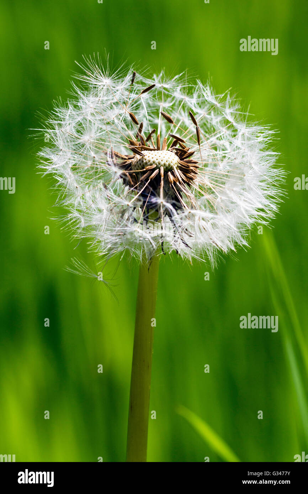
the green stem distance from viewpoint: 10 cm
point [97, 94] distance from viewpoint: 12 cm
the blurred grass blade seen at [208, 434] distance from viewpoint: 12 cm
point [58, 398] distance from viewpoint: 14 cm
point [142, 310] distance from viewpoint: 10 cm
point [11, 298] distance from viewpoint: 14 cm
